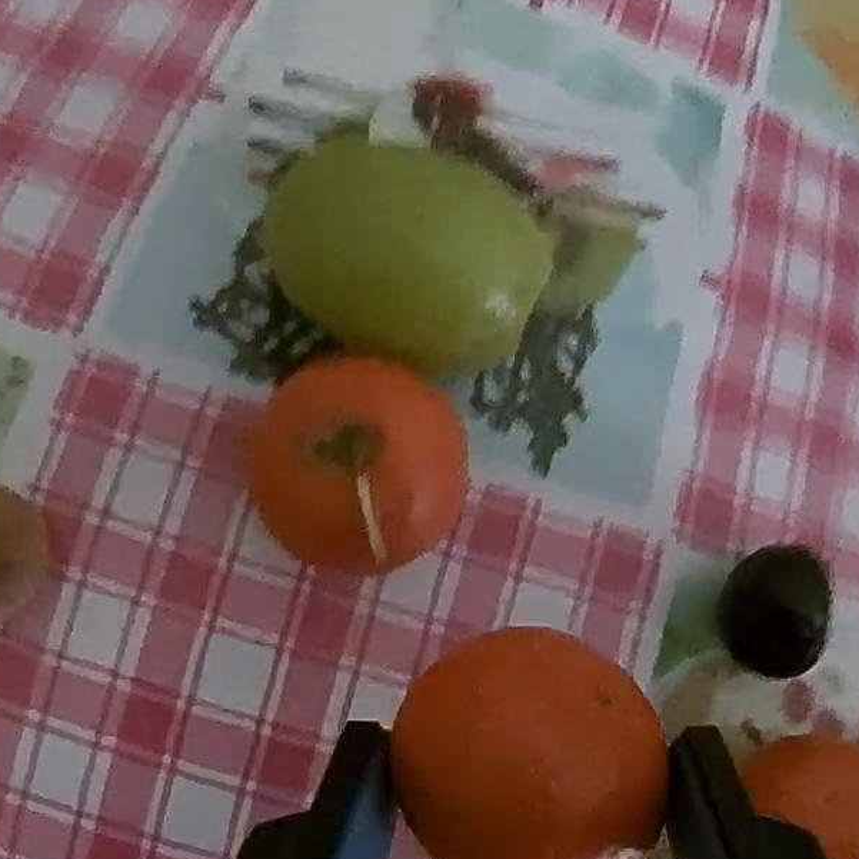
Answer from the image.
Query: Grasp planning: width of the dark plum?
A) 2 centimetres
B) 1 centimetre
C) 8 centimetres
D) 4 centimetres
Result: A
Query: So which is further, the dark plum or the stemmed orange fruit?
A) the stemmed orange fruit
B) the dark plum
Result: B
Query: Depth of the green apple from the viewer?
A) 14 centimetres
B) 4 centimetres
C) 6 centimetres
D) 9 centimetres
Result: A
